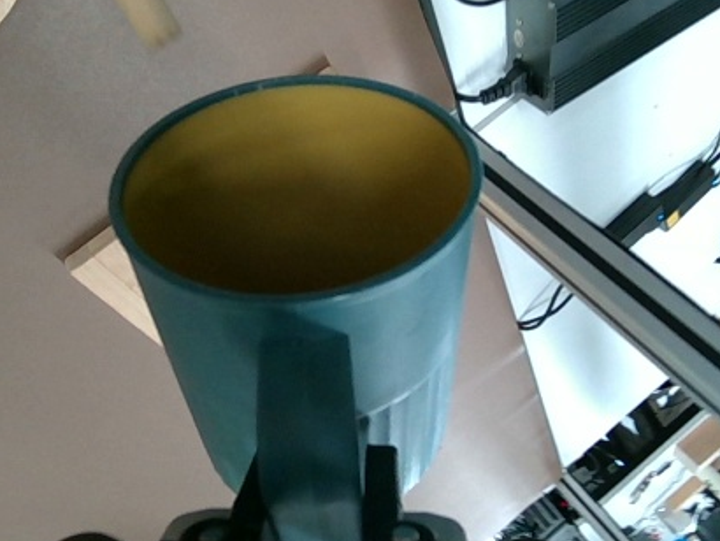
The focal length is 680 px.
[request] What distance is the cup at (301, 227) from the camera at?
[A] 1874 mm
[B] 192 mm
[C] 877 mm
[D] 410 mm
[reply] B
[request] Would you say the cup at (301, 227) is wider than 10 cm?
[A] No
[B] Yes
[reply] A
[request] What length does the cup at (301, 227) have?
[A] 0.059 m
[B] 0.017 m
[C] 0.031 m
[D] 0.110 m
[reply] D
